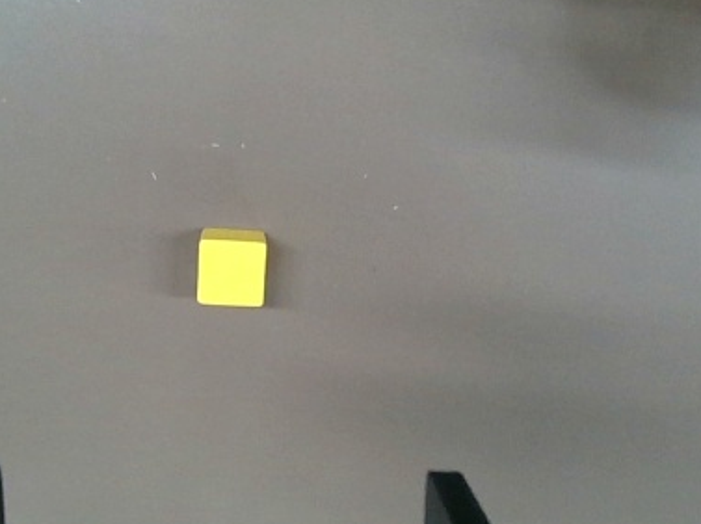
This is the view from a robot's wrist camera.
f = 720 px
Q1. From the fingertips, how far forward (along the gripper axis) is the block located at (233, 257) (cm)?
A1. About 37.4 cm.

